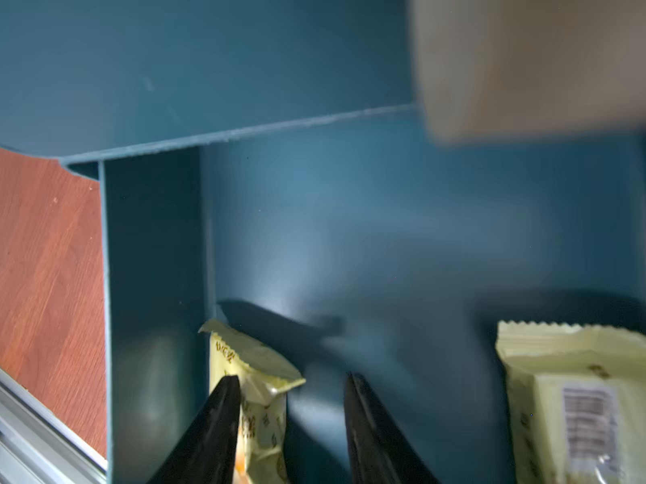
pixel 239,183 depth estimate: 5 inches
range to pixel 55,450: 9 inches
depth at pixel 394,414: 5 inches
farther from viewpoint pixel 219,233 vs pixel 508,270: pixel 219,233
